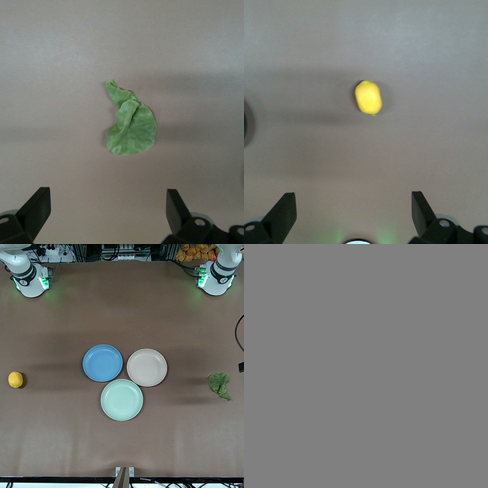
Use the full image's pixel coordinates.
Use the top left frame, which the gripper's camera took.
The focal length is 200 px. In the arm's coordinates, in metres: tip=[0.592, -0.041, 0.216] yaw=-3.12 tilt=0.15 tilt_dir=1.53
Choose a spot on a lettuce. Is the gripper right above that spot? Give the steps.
Lettuce: at (134, 130)
Going straight down, the gripper lands at: (116, 131)
Offset right in the image ≈ 0.035 m
Offset up in the image ≈ -0.002 m
Image right, in the arm's axes = (cos(yaw), sin(yaw)) = (cos(-3.12), sin(-3.12)) = (-1.000, -0.022)
Image up, in the arm's axes = (-sin(yaw), cos(yaw)) = (0.022, -1.000)
Move = offset right * image right + offset up * image up = 0.035 * (-1.000, -0.022) + (-0.002) * (0.022, -1.000) = (-0.035, 0.001) m
Goal = tip + move = (0.592, -0.041) + (-0.035, 0.001) = (0.557, -0.040) m
Length of the move = sqrt((-0.035)^2 + 0.001^2) = 0.035 m
Lined up (within 0.02 m)? 0.035 >= 0.02, so no
